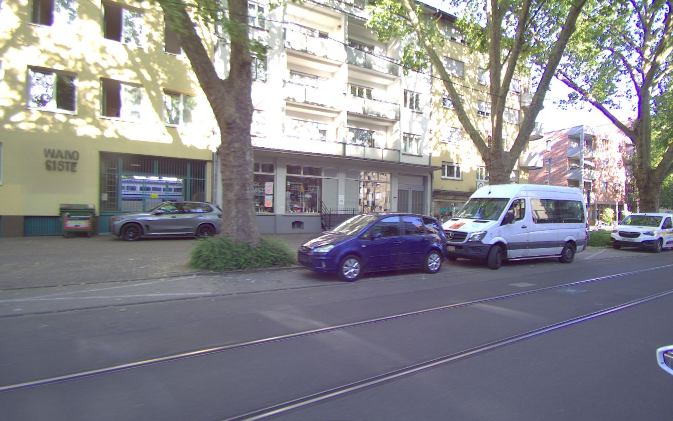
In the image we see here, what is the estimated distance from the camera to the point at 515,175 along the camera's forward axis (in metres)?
32.3

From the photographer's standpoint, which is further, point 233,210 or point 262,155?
point 262,155

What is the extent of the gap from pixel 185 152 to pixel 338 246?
13724 millimetres

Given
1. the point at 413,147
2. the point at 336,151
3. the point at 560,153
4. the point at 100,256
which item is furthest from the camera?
the point at 560,153

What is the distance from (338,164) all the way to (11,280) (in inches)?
695

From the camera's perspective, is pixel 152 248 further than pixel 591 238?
No

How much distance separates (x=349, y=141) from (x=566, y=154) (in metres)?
40.2

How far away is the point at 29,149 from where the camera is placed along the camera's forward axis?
15617 mm

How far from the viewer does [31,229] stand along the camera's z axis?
15590 millimetres

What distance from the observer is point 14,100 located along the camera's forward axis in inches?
594

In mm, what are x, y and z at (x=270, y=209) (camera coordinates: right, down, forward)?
(-4880, -252, 24346)

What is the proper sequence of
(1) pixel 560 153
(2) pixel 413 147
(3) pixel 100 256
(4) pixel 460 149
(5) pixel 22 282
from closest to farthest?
(5) pixel 22 282 < (3) pixel 100 256 < (2) pixel 413 147 < (4) pixel 460 149 < (1) pixel 560 153

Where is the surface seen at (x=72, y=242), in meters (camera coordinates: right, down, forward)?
(-9.85, 1.06, 12.76)

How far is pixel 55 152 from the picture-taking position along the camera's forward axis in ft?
52.7

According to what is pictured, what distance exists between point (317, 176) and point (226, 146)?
13865mm

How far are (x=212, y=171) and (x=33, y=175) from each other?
829cm

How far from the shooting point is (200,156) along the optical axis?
18.7 m

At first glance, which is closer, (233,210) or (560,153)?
(233,210)

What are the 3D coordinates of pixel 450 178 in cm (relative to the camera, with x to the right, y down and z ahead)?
(908, -273, 2808)

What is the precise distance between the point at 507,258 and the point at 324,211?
12.5 m

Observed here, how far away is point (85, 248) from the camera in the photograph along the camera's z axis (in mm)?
11506

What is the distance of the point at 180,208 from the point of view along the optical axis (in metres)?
15.7

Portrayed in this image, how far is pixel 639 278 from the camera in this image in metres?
8.30
